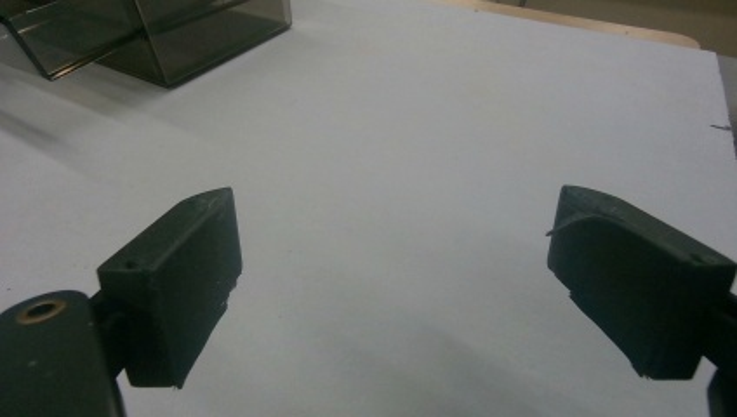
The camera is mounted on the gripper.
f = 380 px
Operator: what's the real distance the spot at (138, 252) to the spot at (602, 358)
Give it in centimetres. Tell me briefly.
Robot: The spot at (602, 358) lies at a distance from the spot at (138, 252) of about 14.3 centimeters.
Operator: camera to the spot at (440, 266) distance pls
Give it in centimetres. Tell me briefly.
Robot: The depth of the spot at (440, 266) is 15.5 centimeters.
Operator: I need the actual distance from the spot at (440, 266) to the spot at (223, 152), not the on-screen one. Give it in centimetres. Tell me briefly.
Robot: Measured in 3D, the distance from the spot at (440, 266) to the spot at (223, 152) is 13.2 centimeters.
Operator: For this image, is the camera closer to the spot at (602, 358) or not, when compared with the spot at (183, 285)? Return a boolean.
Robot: false
